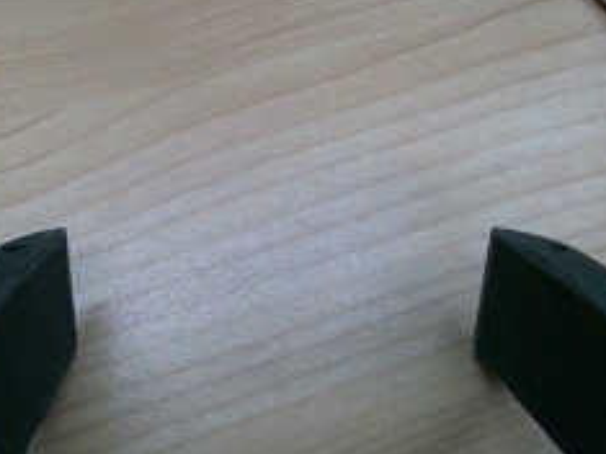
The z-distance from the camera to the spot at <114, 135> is 12.7 cm.
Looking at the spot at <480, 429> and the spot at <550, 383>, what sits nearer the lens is the spot at <550, 383>.
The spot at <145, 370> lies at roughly 10.5 cm from the camera.
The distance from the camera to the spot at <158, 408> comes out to 10.2 cm.
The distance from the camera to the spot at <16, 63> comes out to 13.3 cm.
